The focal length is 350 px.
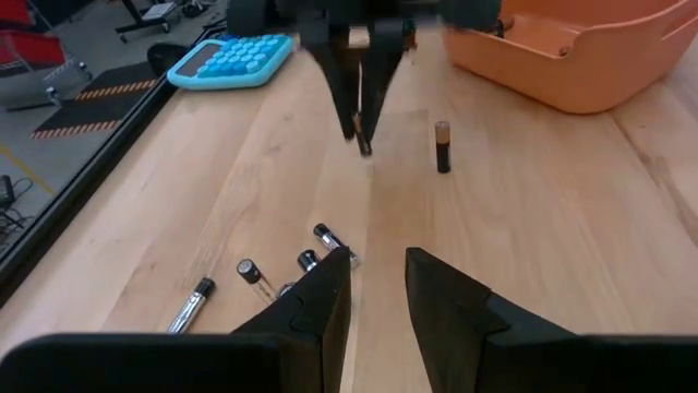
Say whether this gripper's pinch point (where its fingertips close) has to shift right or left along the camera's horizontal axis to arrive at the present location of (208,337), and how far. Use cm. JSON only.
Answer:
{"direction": "left", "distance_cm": 2.4}

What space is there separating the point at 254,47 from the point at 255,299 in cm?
36.0

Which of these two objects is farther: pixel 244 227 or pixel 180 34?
pixel 180 34

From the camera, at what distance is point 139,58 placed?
128.65 inches

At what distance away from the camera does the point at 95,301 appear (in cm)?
26.8

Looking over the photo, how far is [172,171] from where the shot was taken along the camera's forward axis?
362 millimetres

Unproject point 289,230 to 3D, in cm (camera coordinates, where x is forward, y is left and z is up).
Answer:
(27.0, 4.7, -2.3)

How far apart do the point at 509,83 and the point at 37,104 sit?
4.12 metres

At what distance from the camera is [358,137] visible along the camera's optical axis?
271 mm

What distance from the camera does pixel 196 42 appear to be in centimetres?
55.9

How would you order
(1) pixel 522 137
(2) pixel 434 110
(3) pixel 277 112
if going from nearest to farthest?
(1) pixel 522 137 < (2) pixel 434 110 < (3) pixel 277 112

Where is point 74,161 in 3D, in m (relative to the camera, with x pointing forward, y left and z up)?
(2.221, 1.761, 0.249)

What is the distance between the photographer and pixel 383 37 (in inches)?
8.58

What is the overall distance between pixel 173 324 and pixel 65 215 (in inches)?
8.29

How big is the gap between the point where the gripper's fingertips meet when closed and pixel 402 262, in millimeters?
124

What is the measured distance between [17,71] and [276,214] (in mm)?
3939

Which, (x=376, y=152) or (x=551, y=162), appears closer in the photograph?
(x=551, y=162)

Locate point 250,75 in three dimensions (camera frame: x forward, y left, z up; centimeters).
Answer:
(43.1, 12.4, 15.2)

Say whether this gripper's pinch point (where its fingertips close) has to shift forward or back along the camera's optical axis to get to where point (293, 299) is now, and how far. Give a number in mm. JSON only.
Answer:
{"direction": "back", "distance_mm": 41}

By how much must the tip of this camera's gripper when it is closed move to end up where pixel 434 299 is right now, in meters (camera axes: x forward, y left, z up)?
(-0.030, -0.009, -0.003)

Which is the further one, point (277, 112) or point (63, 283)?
point (277, 112)

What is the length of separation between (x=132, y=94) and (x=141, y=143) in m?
2.84

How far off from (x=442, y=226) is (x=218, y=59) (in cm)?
39.1

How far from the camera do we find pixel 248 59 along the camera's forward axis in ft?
1.46

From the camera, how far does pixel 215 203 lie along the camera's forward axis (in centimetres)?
31.3

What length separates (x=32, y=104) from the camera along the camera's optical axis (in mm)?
3122

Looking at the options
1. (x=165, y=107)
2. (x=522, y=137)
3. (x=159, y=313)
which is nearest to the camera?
(x=159, y=313)
